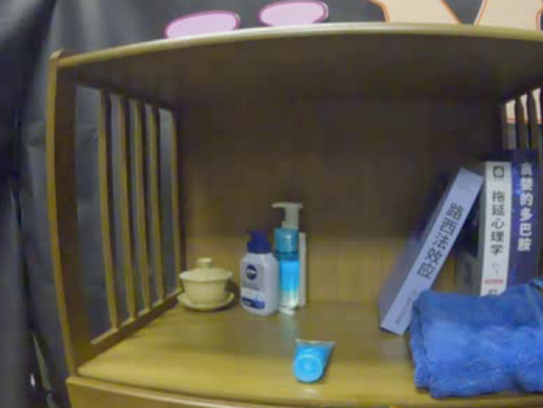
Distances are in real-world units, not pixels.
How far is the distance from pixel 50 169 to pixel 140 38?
1.734ft

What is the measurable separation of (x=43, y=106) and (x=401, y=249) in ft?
2.353

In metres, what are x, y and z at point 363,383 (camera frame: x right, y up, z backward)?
(0.091, -0.199, -0.407)

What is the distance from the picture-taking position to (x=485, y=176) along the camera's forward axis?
51.6cm

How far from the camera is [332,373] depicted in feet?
1.424

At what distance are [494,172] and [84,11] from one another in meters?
0.824

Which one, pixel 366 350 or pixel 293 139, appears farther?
pixel 293 139

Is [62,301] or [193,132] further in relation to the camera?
[193,132]

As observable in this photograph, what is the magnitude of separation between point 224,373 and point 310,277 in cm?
31.3

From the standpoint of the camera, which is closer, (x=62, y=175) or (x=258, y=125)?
(x=62, y=175)

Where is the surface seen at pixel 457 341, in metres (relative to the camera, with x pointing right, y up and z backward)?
(0.172, -0.141, -0.378)

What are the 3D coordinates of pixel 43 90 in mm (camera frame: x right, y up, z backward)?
(-442, 267, -797)

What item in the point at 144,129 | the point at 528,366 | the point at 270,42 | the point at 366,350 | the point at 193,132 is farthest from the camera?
the point at 193,132

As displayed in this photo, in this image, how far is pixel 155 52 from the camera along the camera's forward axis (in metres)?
0.415

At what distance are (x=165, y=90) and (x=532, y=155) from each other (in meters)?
0.482

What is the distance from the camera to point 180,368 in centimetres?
45.0

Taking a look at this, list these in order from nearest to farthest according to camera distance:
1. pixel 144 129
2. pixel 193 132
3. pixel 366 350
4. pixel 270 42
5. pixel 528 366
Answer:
pixel 528 366
pixel 270 42
pixel 366 350
pixel 144 129
pixel 193 132

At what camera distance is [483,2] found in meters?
0.703

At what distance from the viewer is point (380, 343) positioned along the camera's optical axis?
0.518 m

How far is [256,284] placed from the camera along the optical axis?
0.644m

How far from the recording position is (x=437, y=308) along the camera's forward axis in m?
0.456

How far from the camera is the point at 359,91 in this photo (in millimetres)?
629

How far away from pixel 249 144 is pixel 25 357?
0.645 m
